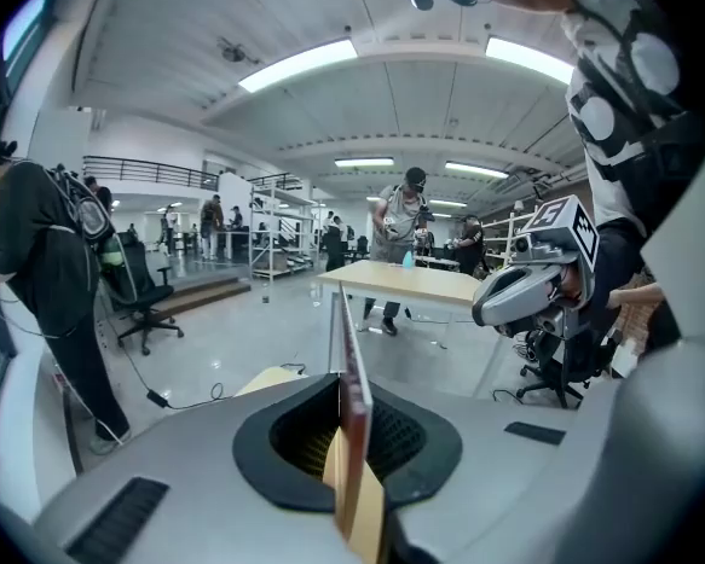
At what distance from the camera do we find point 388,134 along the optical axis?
2.733 m

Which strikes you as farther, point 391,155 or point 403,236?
point 391,155

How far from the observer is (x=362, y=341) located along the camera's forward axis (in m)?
1.736

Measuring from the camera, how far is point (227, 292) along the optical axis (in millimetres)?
2362

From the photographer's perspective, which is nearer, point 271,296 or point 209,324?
point 209,324

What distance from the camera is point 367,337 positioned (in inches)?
71.33

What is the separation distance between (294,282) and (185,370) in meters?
2.662

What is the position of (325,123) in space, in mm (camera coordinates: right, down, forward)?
(-401, -2625, 2478)

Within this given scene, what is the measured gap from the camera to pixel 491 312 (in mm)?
152

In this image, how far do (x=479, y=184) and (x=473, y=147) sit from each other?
2273 mm

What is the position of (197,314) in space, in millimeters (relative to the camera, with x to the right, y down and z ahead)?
(-1816, 378, 1729)

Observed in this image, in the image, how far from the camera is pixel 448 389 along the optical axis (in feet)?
3.832

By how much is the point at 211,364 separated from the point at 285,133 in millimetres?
3721

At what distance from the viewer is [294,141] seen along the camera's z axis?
119.86 inches

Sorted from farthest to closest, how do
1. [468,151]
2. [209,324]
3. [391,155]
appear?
[391,155], [468,151], [209,324]

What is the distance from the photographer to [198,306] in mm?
1921

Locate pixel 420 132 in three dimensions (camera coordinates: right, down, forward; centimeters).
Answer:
(115.4, -249.8, 250.7)

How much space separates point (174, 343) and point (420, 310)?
2.982 metres

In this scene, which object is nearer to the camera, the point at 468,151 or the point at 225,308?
the point at 225,308

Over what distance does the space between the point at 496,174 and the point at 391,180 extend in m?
2.802

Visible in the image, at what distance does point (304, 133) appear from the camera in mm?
2755

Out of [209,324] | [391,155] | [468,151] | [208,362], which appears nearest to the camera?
[208,362]

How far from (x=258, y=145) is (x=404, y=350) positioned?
14.205 feet
